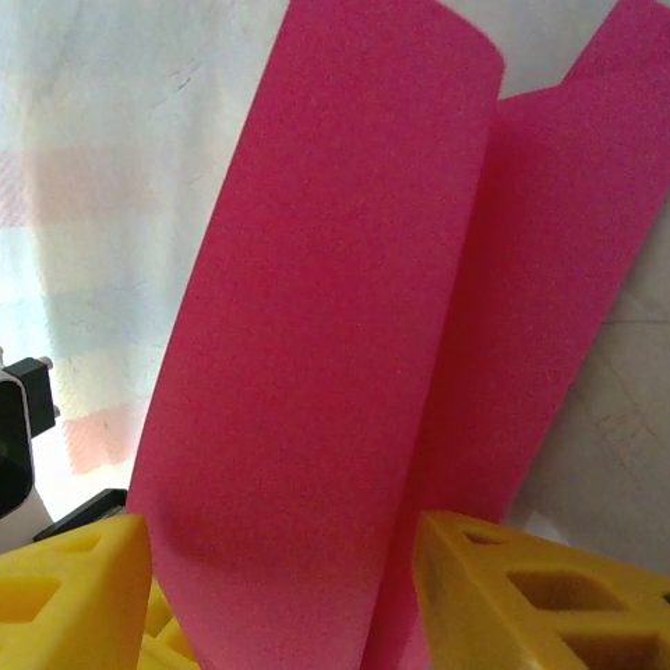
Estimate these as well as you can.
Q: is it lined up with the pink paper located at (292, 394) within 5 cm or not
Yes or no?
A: Yes.
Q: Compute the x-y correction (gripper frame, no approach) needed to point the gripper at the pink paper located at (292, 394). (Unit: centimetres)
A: 0.2 cm to the right; 2.4 cm up.
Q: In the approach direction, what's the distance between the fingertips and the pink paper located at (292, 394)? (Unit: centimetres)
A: About 0.9 cm.
